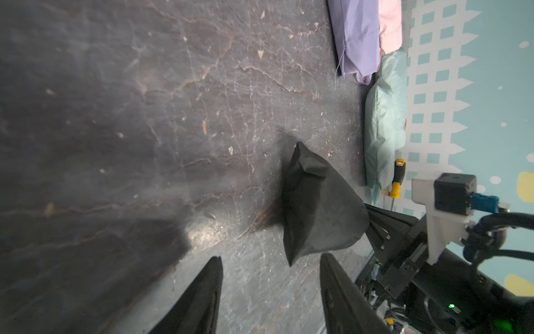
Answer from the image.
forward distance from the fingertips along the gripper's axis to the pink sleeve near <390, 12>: 23.8 cm
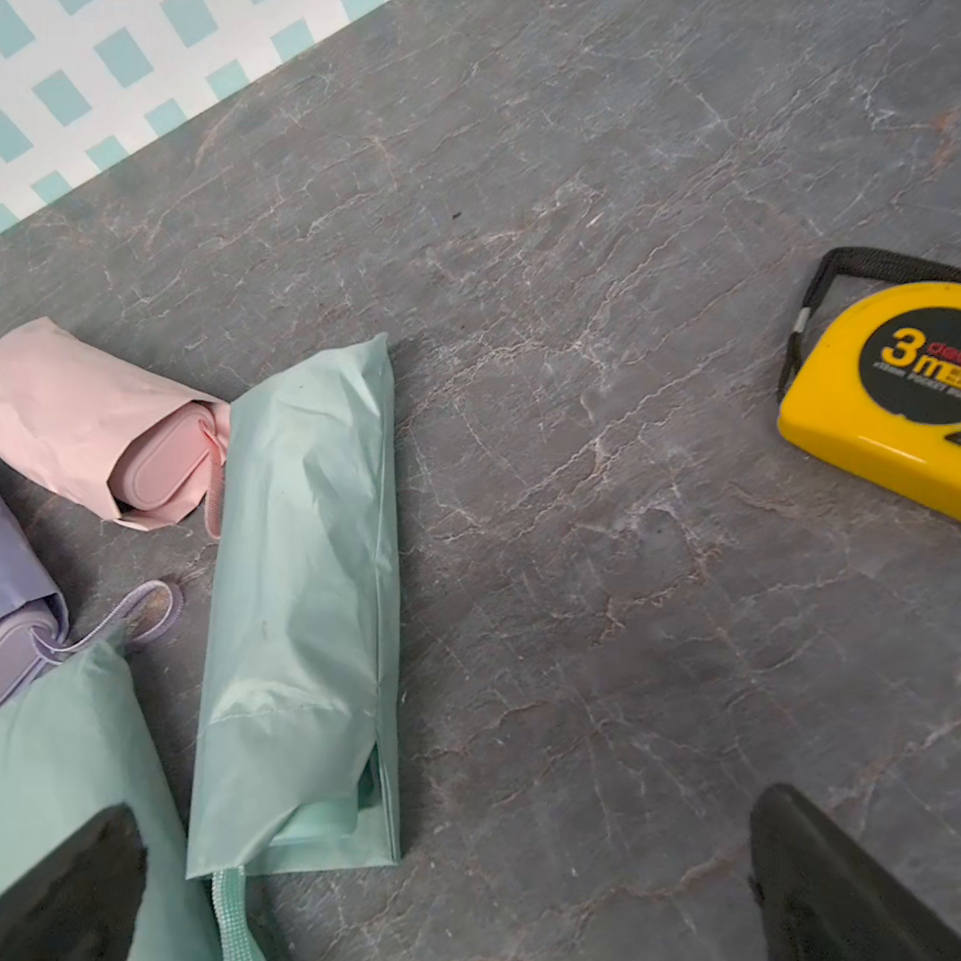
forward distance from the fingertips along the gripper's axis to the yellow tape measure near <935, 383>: 9.9 cm
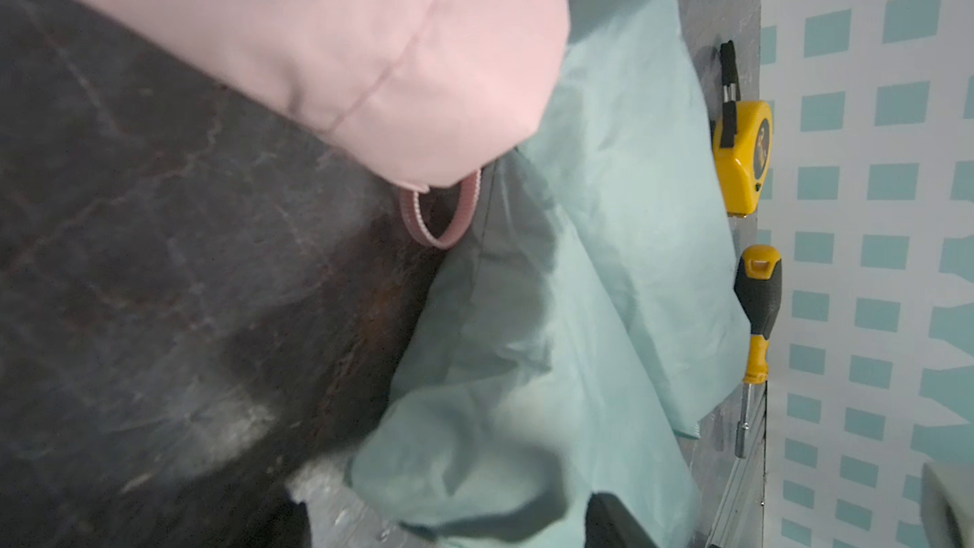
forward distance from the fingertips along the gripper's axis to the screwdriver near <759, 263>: 25.5 cm
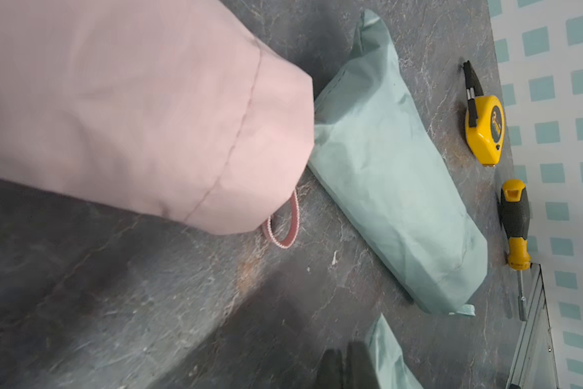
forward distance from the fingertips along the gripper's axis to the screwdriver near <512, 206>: 28.4 cm
